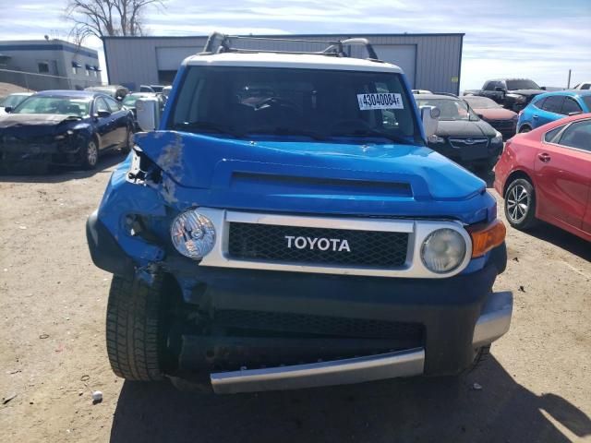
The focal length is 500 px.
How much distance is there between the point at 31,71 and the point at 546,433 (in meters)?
55.1

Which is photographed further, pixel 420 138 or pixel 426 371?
pixel 420 138

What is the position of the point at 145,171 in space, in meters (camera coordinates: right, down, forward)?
(-0.75, -0.25, 2.49)

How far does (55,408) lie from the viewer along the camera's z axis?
9.55 feet

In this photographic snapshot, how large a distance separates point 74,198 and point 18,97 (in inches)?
320

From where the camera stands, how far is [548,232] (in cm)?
657

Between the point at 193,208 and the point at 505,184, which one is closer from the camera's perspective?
the point at 193,208

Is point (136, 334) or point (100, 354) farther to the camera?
point (100, 354)

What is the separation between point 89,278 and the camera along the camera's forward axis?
477 centimetres

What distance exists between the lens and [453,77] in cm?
3014

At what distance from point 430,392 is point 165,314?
1.77 m

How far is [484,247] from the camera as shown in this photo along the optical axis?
2.47 m

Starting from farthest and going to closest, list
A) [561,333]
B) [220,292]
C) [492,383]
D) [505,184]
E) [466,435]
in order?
[505,184] → [561,333] → [492,383] → [466,435] → [220,292]

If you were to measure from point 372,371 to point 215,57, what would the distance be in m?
2.69

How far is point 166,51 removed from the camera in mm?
32094

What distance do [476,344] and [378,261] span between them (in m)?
0.68

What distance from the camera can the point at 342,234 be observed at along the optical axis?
2.35 metres

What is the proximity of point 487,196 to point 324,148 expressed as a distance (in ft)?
3.12

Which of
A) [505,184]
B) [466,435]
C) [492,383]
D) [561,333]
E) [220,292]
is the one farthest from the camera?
[505,184]

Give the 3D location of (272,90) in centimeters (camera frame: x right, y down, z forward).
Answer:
(-17, -98, 374)

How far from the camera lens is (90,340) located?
3674 mm

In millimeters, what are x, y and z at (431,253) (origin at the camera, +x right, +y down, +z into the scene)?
(642, 150, 2348)

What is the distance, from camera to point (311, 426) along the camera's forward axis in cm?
283
